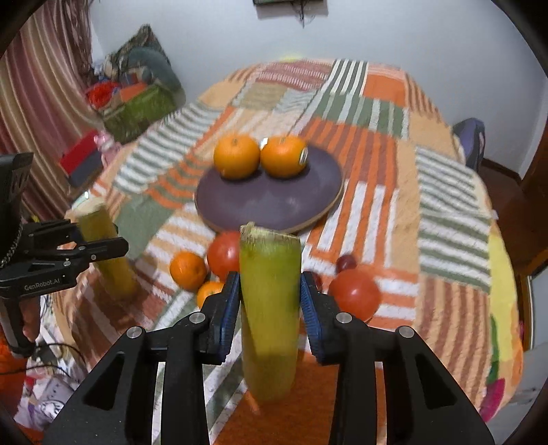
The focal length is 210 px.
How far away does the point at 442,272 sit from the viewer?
161mm

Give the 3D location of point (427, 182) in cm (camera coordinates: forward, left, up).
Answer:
(23.5, -22.8, 6.4)

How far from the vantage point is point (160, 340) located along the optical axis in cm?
6.5

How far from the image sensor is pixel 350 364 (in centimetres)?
5.2

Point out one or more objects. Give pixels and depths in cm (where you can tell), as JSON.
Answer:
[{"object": "striped curtain", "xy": [41, 113]}, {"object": "dark round plate", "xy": [271, 202], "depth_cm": 25.6}, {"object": "round table", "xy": [445, 191], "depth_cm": 22.3}]

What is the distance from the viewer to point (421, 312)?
0.142 meters

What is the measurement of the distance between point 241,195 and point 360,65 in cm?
59.2

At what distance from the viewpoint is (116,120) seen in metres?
1.111

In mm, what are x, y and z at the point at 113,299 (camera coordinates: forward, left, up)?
(190, 182, -86)

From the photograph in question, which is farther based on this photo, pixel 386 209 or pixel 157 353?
pixel 386 209

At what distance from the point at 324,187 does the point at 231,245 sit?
135mm

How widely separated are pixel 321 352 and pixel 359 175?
0.243 m

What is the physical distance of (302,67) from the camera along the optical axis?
1.576 ft

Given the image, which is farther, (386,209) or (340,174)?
(340,174)

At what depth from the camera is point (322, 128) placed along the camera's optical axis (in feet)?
1.158

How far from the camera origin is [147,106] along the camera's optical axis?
3.830ft

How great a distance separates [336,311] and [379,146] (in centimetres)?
30.3

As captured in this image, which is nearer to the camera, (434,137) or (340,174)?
(340,174)
